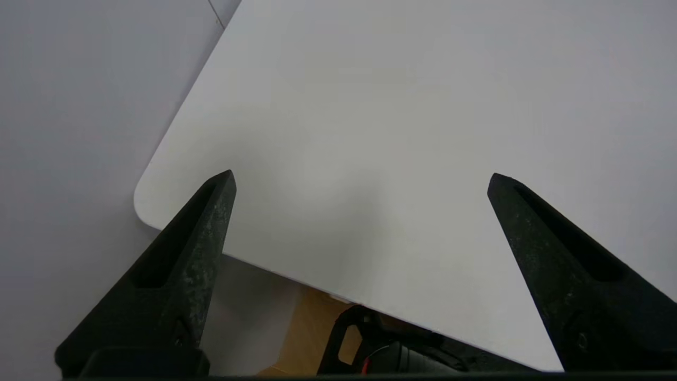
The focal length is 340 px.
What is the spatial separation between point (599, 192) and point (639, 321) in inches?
8.35

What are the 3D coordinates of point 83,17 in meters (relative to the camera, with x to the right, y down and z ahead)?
(-0.153, -0.106, 0.203)

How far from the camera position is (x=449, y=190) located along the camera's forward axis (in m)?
0.25

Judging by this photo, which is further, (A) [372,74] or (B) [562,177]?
(A) [372,74]

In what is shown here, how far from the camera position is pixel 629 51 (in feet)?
0.88

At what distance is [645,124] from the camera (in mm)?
247

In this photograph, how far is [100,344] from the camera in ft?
0.20

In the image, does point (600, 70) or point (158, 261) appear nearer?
point (158, 261)

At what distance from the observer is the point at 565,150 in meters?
0.25

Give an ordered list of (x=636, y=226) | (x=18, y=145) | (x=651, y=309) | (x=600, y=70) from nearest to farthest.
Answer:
(x=651, y=309), (x=18, y=145), (x=636, y=226), (x=600, y=70)

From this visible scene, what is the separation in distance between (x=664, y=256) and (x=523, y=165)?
100 millimetres

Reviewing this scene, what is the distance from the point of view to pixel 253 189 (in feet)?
0.85

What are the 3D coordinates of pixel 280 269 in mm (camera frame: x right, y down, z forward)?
(-40, 53, 237)

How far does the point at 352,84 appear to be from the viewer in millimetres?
284

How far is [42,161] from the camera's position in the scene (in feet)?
0.65

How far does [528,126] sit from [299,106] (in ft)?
0.59

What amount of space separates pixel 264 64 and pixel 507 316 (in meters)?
0.27

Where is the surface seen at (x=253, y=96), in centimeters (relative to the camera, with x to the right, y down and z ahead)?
(-7.2, -8.2, 29.0)

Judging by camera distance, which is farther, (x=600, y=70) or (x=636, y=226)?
(x=600, y=70)

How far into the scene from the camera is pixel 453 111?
26.7 centimetres

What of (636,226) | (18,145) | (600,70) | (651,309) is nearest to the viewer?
(651,309)

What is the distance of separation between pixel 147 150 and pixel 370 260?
7.70 inches

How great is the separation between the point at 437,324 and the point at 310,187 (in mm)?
128
